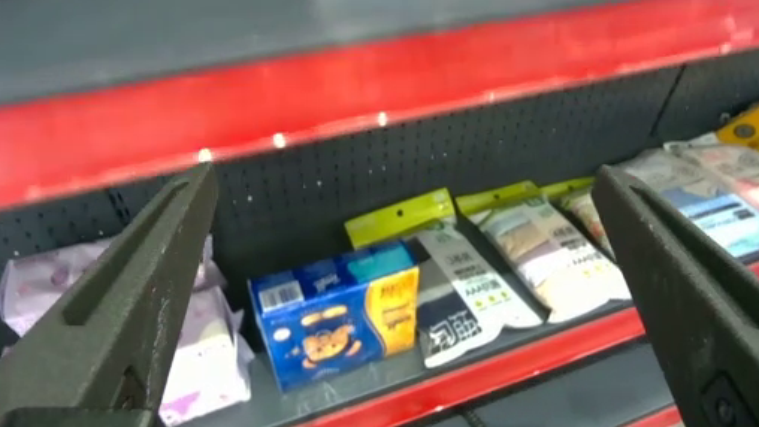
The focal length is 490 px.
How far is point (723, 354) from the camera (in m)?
0.081
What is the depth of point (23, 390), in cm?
6.7
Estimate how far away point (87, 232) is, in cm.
62.3
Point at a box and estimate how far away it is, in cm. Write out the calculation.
Position in the image: (333, 305)
Edges: (264, 335), (415, 294)
Apparent size = √((415 - 264)² + (335 - 294)²) = 156 px
Physical size ≈ 15.6 cm
Depth = focal length × physical size / apparent size = 490 × 15.6 / 156 = 49.0 cm
